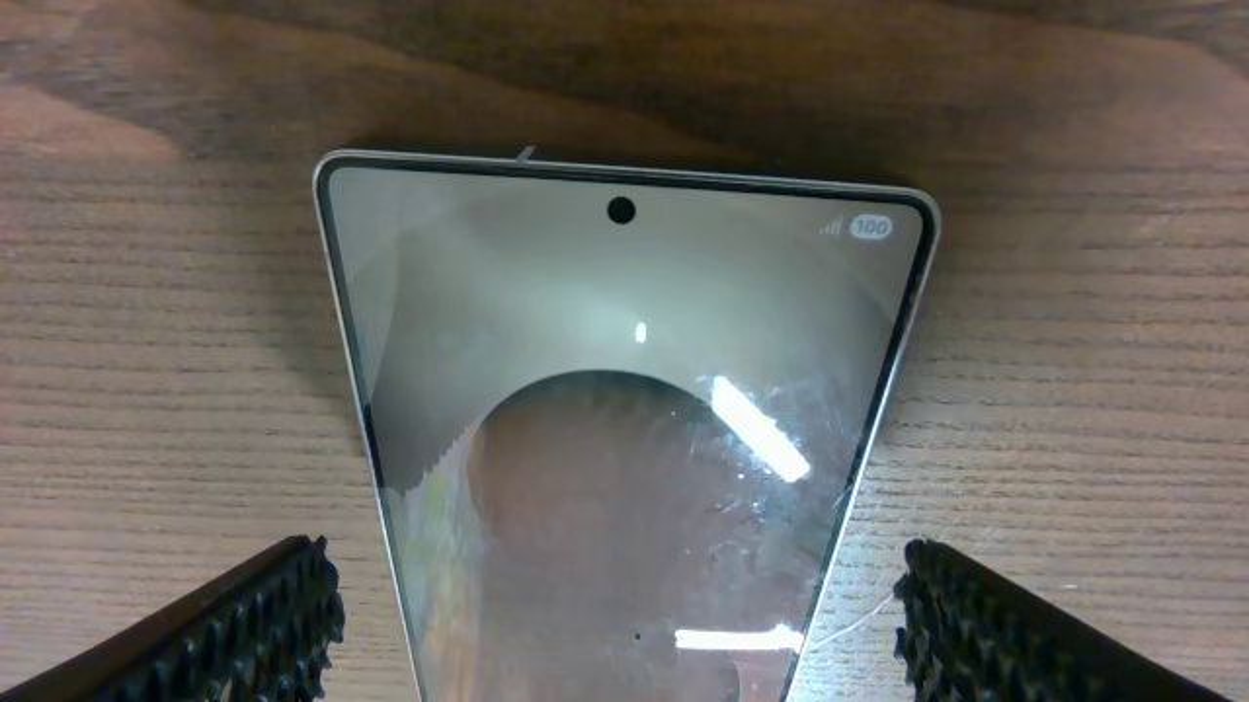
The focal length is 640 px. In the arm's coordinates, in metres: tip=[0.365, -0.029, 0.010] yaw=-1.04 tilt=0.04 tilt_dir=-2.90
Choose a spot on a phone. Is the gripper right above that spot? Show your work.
Phone: pixel (627, 328)
Spot straight below the gripper: (627, 497)
Offset right in the image: about 0.000 m
Offset up in the image: about 0.035 m
Image right, in the arm's axes = (cos(yaw), sin(yaw)) = (cos(-1.04), sin(-1.04)) = (0.506, -0.862)
Image up, in the arm's axes = (-sin(yaw), cos(yaw)) = (0.862, 0.506)
Move = offset right * image right + offset up * image up = 0.000 * (0.506, -0.862) + 0.035 * (0.862, 0.506) = (0.030, 0.018) m
Goal = tip + move = (0.365, -0.029) + (0.030, 0.018) = (0.395, -0.011) m
Distance to move = sqrt(0.030^2 + 0.018^2) = 0.035 m
Lined up (within 0.02 m)? 0.035 >= 0.02, so no
